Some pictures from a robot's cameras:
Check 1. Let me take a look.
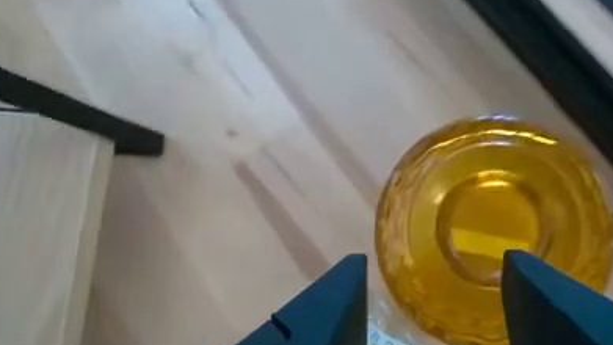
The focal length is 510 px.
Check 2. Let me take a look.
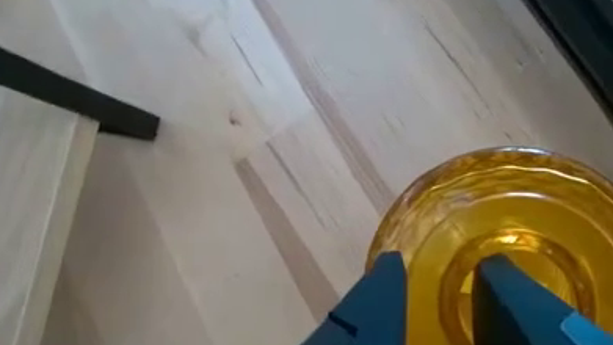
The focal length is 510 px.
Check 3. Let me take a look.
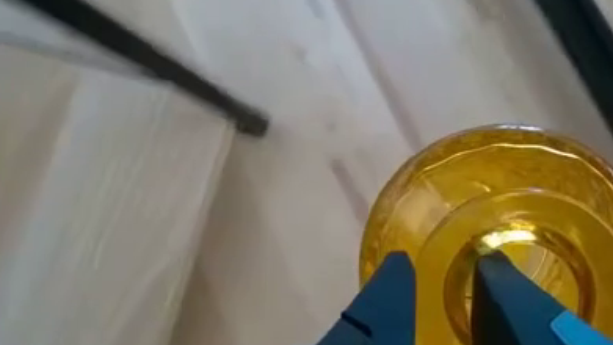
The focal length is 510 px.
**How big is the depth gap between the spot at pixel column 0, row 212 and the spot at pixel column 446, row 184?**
17.2 cm

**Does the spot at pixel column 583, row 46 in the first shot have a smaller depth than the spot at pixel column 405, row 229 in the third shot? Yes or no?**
no

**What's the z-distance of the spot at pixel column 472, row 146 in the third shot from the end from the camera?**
13.8 cm

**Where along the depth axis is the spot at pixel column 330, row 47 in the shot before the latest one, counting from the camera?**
19.3 cm

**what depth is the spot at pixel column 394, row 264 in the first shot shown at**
14.3 cm

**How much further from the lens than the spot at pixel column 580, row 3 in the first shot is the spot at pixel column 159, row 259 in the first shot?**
5.7 cm

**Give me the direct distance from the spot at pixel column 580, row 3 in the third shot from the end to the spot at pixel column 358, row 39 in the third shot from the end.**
10.5 cm

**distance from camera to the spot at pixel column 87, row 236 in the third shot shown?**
27.0 cm

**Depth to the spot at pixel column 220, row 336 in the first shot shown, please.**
25.1 cm

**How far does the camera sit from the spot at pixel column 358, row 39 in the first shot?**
25.4 cm

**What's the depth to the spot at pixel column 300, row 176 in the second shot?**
19.3 cm

